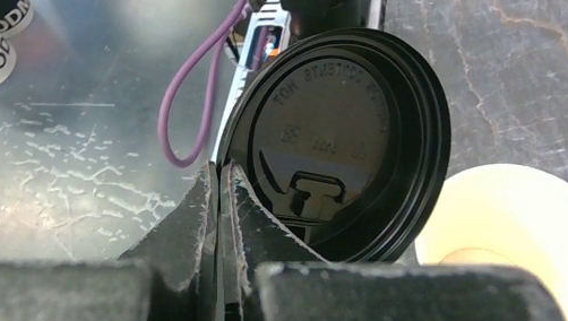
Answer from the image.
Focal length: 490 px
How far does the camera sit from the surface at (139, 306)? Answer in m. about 0.033 m
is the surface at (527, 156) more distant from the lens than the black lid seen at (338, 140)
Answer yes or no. yes
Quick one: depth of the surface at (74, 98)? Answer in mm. about 490 mm
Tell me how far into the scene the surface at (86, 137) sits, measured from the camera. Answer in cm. about 46.5 cm
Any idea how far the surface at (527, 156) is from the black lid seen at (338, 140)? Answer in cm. about 26.4 cm
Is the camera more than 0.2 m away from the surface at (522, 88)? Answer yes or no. yes
